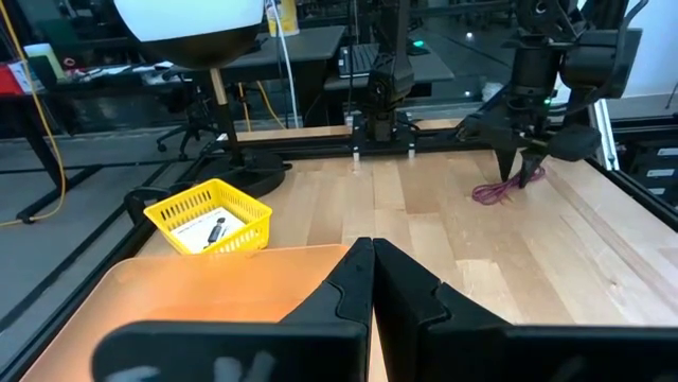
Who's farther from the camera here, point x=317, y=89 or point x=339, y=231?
point x=317, y=89
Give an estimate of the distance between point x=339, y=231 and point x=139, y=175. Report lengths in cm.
271
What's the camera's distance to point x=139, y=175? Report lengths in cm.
267
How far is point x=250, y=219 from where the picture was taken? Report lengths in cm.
48
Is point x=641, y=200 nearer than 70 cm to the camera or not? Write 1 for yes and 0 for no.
1
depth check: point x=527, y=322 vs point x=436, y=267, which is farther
point x=436, y=267
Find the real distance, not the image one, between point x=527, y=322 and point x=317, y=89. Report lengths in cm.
80
